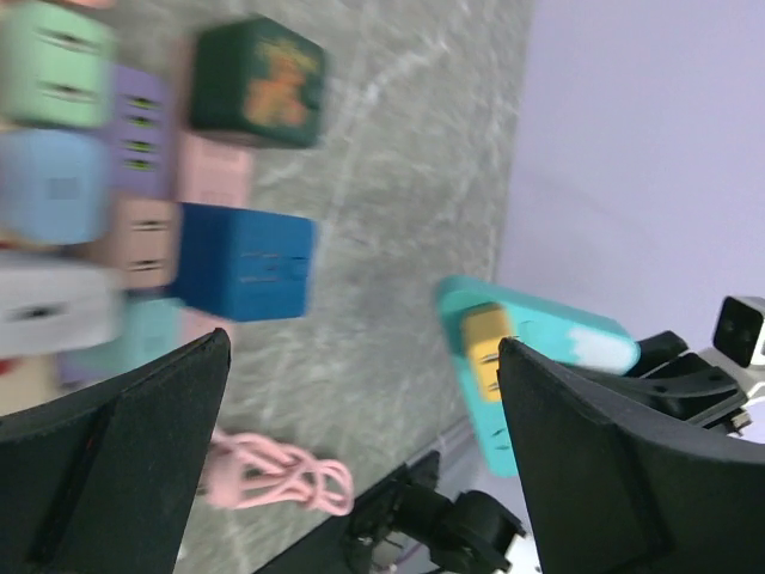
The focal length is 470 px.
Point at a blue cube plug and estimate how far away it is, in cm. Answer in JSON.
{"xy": [245, 257], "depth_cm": 23.9}
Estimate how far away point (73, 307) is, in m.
0.177
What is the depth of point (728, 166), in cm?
59.5
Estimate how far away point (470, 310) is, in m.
0.288
